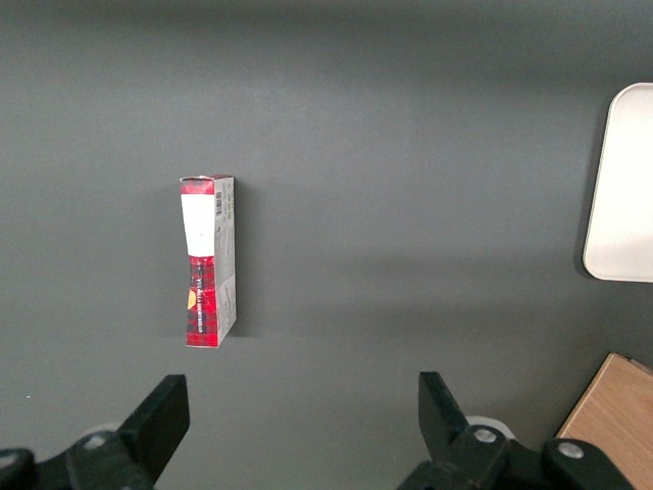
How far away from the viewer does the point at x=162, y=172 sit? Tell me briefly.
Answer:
It's roughly 20.7in from the lens.
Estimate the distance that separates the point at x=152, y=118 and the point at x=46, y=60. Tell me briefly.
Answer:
It's about 5.7in.
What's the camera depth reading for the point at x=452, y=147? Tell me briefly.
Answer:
About 20.5in.
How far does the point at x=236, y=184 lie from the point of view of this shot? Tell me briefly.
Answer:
Somewhere near 21.0in.
